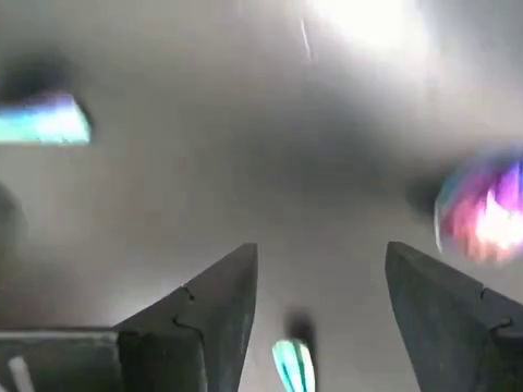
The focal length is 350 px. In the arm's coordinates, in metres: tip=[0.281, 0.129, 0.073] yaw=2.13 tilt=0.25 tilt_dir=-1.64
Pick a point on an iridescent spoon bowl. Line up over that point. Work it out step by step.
Iridescent spoon bowl: pixel (499, 209)
Going straight down, the gripper lands at: (337, 203)
Error right in the picture ≈ 0.076 m
Error up in the picture ≈ 0.002 m
Picture right, in the arm's axes = (cos(yaw), sin(yaw)) = (cos(2.13), sin(2.13)) = (-0.531, 0.848)
Picture up, in the arm's axes = (-sin(yaw), cos(yaw)) = (-0.848, -0.531)
Move = error right × picture right + error up × picture up = 0.076 × (-0.531, 0.848) + 0.002 × (-0.848, -0.531) = (-0.042, 0.063) m
Target = tip + move = (0.281, 0.129) + (-0.042, 0.063) = (0.239, 0.192) m
Distance to move = √((-0.042)² + 0.063²) = 0.076 m
Already lined up (within 0.02 m)? 0.076 ≥ 0.02, so no
